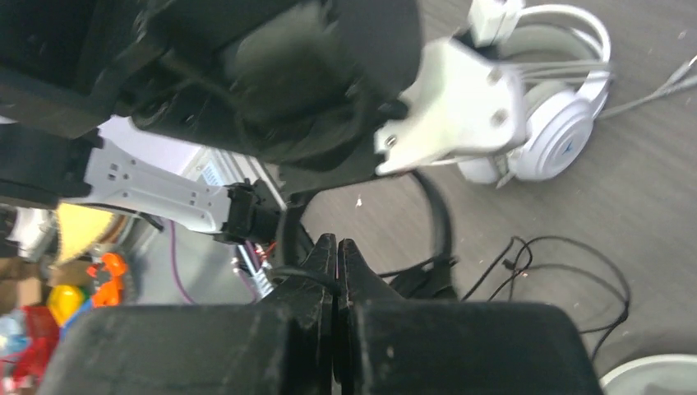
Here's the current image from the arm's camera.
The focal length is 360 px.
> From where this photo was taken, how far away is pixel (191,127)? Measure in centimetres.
14.2 centimetres.
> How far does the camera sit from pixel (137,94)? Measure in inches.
5.1 inches.
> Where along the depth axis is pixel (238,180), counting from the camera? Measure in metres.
0.713 metres.
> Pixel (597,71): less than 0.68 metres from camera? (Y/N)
Y.
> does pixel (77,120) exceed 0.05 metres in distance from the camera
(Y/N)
Y.
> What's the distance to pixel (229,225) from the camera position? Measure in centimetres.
49.9 centimetres.
